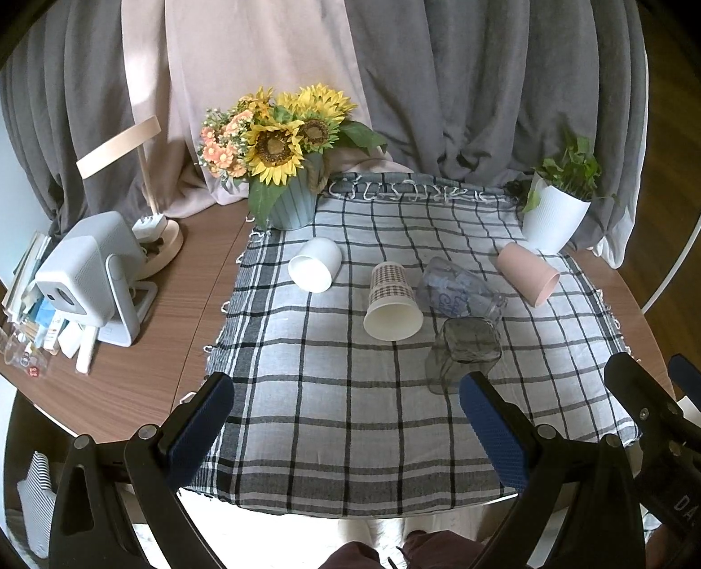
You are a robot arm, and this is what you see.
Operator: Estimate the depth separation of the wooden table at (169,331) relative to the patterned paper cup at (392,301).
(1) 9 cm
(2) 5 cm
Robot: 2
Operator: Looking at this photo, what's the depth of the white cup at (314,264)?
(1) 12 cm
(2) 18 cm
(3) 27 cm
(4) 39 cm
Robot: 4
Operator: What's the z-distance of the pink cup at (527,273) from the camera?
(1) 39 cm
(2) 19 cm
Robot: 1
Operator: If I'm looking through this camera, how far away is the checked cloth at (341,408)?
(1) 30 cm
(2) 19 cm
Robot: 1
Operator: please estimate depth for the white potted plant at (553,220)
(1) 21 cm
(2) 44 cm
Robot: 2
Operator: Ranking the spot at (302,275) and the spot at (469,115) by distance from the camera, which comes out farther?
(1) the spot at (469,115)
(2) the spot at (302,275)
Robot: 1
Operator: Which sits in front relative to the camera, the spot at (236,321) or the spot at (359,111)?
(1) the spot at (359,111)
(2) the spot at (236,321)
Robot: 2
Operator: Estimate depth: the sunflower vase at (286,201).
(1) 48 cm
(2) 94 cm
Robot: 1
